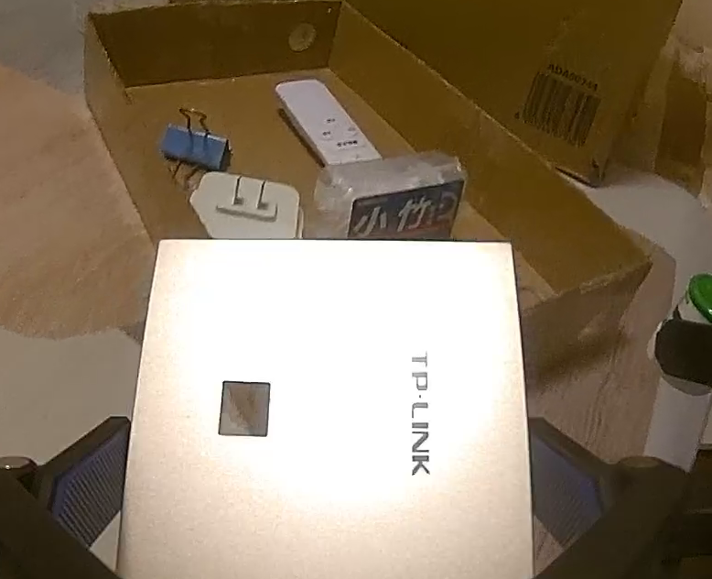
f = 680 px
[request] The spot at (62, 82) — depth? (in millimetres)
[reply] Approximately 467 millimetres
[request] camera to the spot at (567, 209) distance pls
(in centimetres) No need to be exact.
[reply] Approximately 38 centimetres
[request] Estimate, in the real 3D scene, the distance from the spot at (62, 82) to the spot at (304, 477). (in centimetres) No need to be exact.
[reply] Approximately 44 centimetres
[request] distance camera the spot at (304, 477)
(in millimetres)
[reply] Approximately 133 millimetres
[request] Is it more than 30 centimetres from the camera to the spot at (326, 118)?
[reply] Yes
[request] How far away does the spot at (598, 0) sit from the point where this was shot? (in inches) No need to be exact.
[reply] Approximately 17 inches
